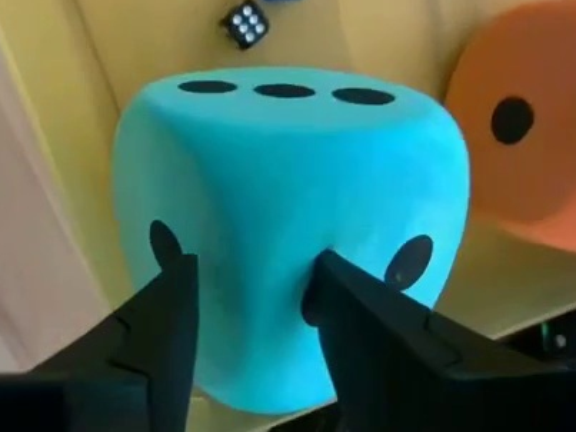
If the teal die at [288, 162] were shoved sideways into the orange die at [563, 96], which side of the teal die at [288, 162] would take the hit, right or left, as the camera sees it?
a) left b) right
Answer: b
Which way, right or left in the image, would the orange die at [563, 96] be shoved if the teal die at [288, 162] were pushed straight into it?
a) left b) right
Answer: b
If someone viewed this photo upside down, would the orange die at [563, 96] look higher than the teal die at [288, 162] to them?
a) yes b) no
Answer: b
